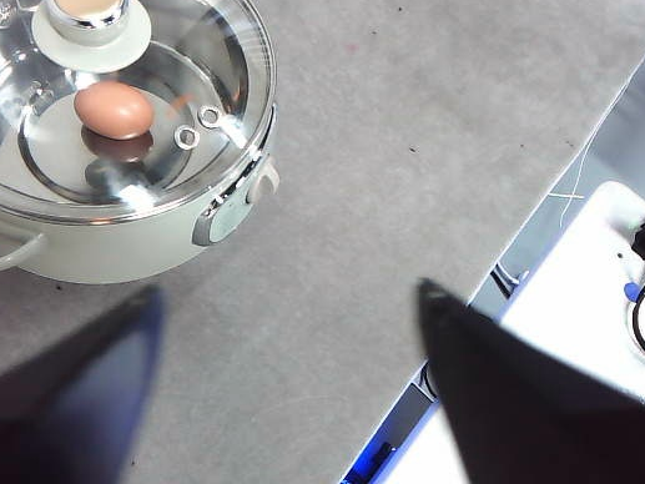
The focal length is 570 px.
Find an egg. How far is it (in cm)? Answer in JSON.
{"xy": [109, 106], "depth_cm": 42.1}
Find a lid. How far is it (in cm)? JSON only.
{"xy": [53, 10], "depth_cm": 32.9}
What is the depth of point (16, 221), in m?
0.333
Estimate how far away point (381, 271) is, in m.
0.501
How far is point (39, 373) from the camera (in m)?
0.088
